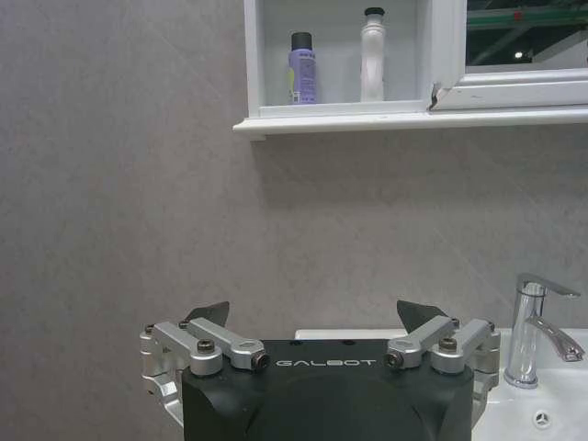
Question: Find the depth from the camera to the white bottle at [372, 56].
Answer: About 54.6 centimeters from the camera.

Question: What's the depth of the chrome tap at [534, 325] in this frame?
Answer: Its depth is about 55.9 centimeters.

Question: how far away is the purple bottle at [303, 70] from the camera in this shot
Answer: Around 56.5 centimeters.

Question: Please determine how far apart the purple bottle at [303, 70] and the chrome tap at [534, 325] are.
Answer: It comes to 53.9 centimeters.

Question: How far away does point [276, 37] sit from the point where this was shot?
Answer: Point [276, 37] sits about 62.7 centimeters away.

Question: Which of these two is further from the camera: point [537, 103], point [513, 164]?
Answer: Point [513, 164] sits farther back.

